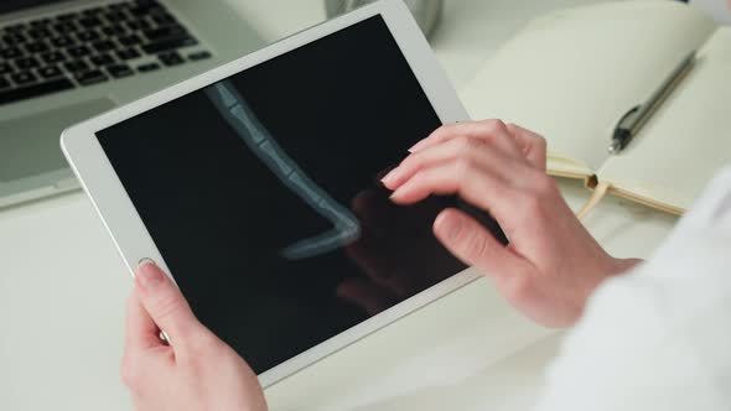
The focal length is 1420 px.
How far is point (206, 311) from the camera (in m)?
1.004
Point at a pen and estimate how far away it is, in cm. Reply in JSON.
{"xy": [648, 107], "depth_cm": 125.0}
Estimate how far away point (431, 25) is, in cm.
141.0
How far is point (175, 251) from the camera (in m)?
1.002
